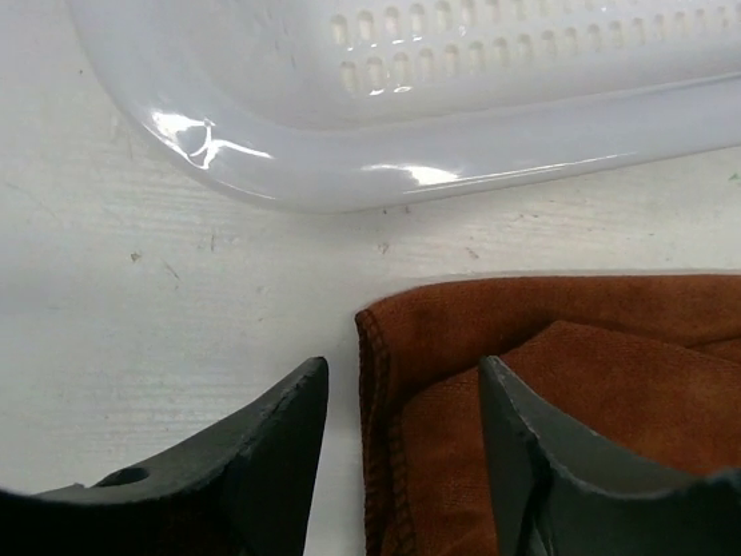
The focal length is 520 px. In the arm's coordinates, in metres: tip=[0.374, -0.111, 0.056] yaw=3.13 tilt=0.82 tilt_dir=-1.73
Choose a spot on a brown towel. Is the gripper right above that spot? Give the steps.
Brown towel: at (708, 374)
Where the gripper would land: (392, 346)
Offset right in the picture: about 0.121 m
Offset up in the picture: about -0.013 m
Picture right, in the arm's axes = (cos(yaw), sin(yaw)) = (cos(3.13), sin(3.13)) = (-1.000, 0.012)
Picture up, in the arm's axes = (-sin(yaw), cos(yaw)) = (-0.012, -1.000)
Move = offset right * picture right + offset up * picture up = 0.121 * (-1.000, 0.012) + (-0.013) * (-0.012, -1.000) = (-0.121, 0.014) m
New position = tip + move = (0.374, -0.111) + (-0.121, 0.014) = (0.253, -0.097) m
Distance to move = sqrt((-0.121)^2 + 0.014^2) = 0.122 m
Lined up (within 0.02 m)? 0.122 >= 0.02, so no
